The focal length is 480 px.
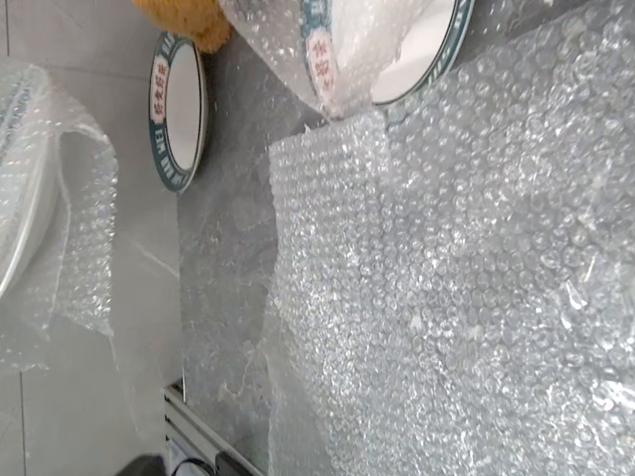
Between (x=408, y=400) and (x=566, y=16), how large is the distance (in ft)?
0.82

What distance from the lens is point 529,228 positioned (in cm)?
24.5

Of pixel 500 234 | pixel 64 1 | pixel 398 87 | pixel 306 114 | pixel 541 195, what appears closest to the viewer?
pixel 541 195

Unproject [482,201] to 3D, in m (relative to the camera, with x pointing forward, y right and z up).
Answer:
(0.271, 0.097, 0.020)

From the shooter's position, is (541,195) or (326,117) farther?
(326,117)

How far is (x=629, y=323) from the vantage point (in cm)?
20.4

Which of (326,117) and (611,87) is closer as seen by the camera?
(611,87)

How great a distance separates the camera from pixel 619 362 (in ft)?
0.69

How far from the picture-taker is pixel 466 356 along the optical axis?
289 millimetres

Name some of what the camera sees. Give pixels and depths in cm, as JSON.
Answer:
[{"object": "bare plate", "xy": [179, 110], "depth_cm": 67.9}]

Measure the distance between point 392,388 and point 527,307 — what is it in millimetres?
138

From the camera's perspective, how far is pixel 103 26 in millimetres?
757

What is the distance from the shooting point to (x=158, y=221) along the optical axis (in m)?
0.80

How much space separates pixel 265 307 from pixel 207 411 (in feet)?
0.74

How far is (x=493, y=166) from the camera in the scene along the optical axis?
261mm

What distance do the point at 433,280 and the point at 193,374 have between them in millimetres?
491

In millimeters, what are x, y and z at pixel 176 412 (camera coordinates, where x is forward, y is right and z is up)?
(777, -194, -234)

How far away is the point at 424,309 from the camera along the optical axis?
32.0cm
